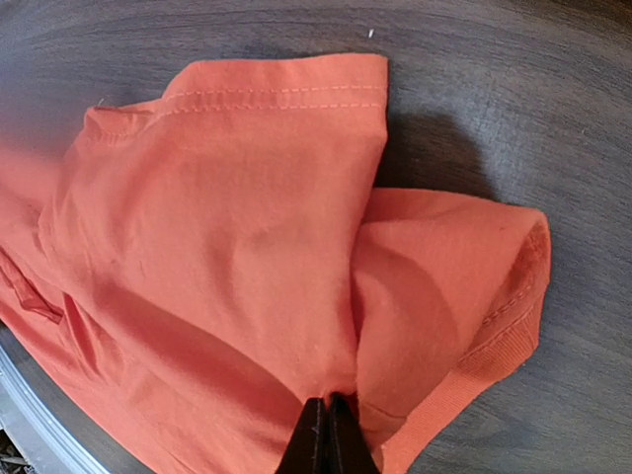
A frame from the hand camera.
| the spot at pixel (147,294) distance to camera (millimeters) | 123 |
| spatial distance the spot at pixel (459,445) to the spot at pixel (147,294) (millimeters) | 145 |
| lens-to-spot at pixel (87,201) distance (millimeters) | 122 |
| distance the spot at pixel (314,447) to the spot at pixel (87,201) (millimeters) | 132 |
| range to the spot at pixel (459,445) (millimeters) | 114 |
| the spot at pixel (578,425) range from camera (millimeters) | 95 |
| 3D distance between the spot at pixel (105,100) and the spot at pixel (396,425) (millimeters) | 201 |
